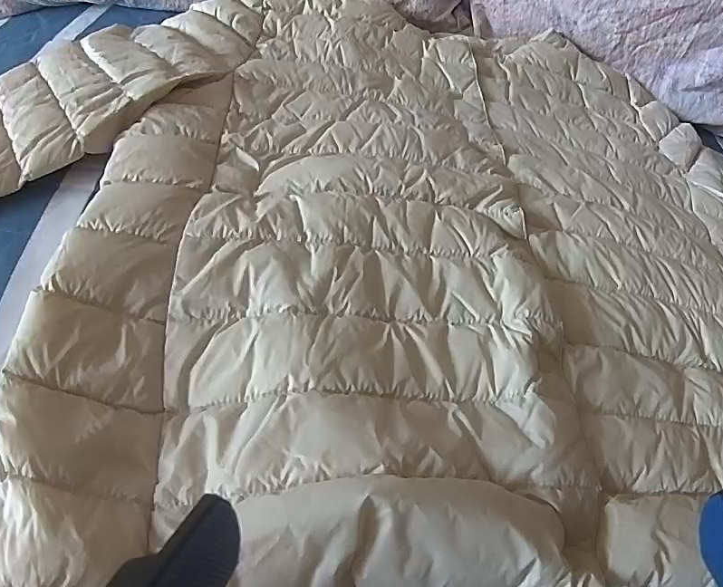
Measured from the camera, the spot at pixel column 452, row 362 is 26.4 cm away.
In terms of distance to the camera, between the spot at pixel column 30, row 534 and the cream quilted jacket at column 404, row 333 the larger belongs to the cream quilted jacket at column 404, row 333.
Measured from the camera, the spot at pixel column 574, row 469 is 22.5 cm away.
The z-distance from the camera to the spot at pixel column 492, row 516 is 19.7 cm.
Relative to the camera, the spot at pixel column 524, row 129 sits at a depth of 45.3 cm.
